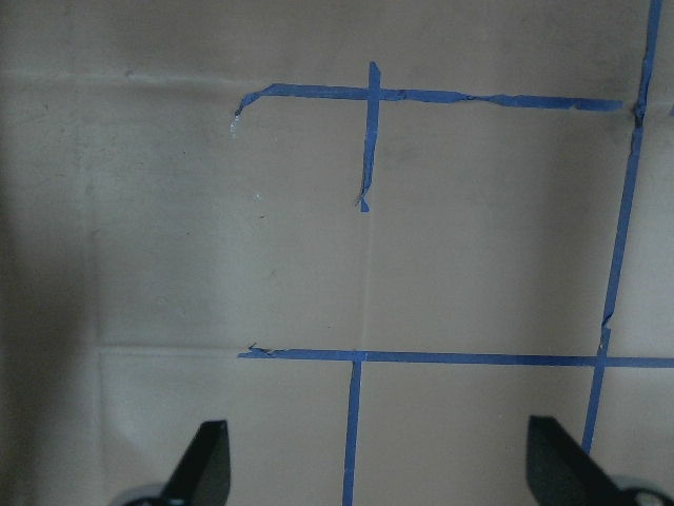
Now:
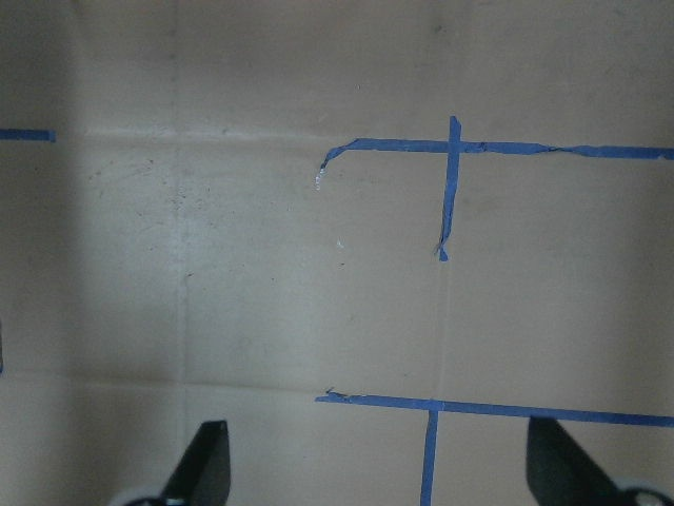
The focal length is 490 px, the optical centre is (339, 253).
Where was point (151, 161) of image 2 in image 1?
[46, 106]
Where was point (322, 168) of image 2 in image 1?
[237, 115]
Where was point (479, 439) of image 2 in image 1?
[401, 386]
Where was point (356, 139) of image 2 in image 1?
[272, 84]
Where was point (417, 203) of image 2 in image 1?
[337, 153]
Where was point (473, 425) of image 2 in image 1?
[395, 374]
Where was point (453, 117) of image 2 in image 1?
[372, 63]
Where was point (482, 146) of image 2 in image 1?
[402, 93]
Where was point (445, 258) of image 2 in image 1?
[367, 209]
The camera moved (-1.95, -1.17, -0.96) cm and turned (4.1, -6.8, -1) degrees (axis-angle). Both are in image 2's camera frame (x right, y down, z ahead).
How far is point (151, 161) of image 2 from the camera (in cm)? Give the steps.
Match in image 1: (46, 106)
Lens distortion: small
With the camera's turn undone = (46, 106) rotated by (-4.1, 6.8, 1) degrees = (126, 147)
Disparity in x = 126 − 151 = -25 px
Pixels from centre = 126 − 339 = -213 px
Depth = (focal length × move right − pixels from centre × move ahead) / disparity = (490 × (-1.95) − (-213) × (-0.96)) / (-25) = (-955.5 − 204.48) / (-25) = -1159.98 / (-25) = 46.4 cm
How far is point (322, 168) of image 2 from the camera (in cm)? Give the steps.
Match in image 1: (237, 115)
Lens distortion: small
With the camera's turn undone = (237, 115) rotated by (-4.1, 6.8, 1) degrees = (300, 153)
Disparity in x = 300 − 322 = -22 px
Pixels from centre = 300 − 339 = -39 px
Depth = (focal length × move right − pixels from centre × move ahead) / disparity = (490 × (-1.95) − (-39) × (-0.96)) / (-22) = (-955.5 − 37.44) / (-22) = -992.94 / (-22) = 45.1 cm
